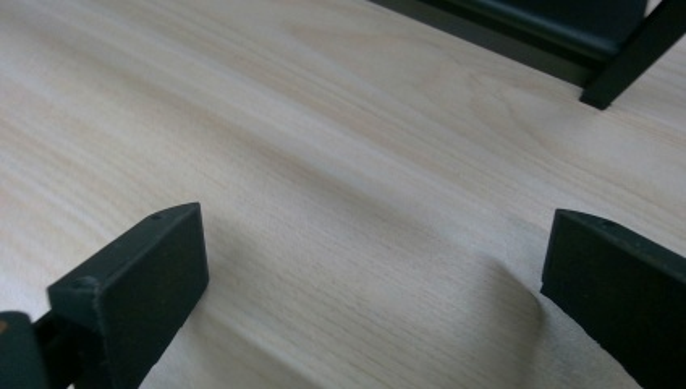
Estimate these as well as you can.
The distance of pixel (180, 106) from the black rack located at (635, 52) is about 254 millimetres.
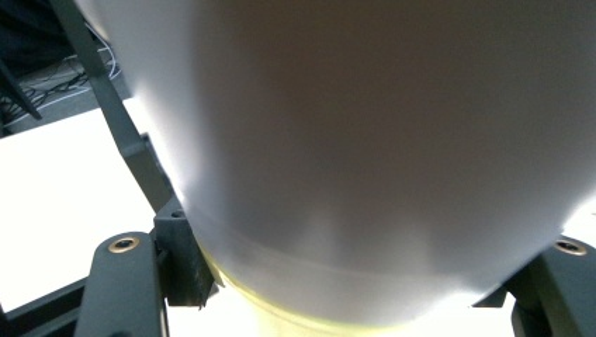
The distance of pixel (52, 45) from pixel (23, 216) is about 2107 millimetres.
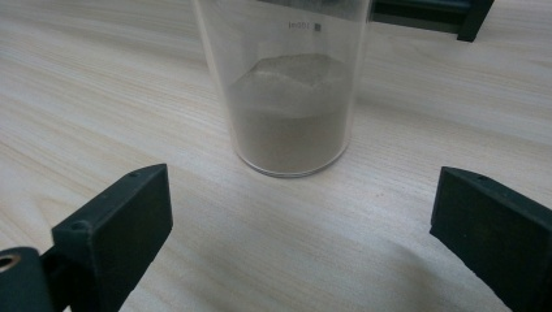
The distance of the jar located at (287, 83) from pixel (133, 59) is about 232 millimetres.
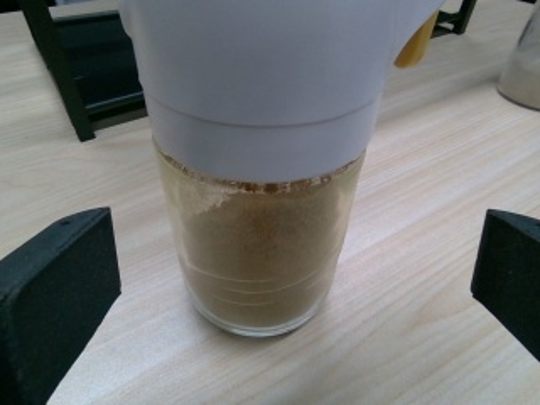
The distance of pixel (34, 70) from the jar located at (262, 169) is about 378 millimetres.
